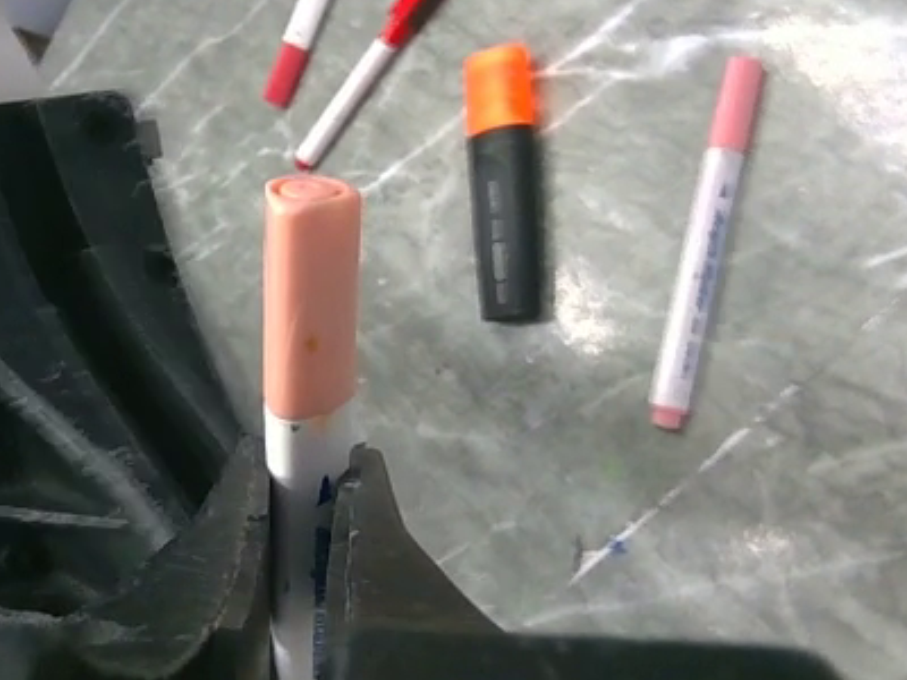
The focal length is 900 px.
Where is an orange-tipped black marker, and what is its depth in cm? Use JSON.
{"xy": [504, 173], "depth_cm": 33.7}
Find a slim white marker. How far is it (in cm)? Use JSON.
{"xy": [314, 214], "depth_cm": 10.9}
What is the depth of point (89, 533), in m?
0.167
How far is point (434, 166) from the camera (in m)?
0.380
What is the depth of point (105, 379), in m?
0.166
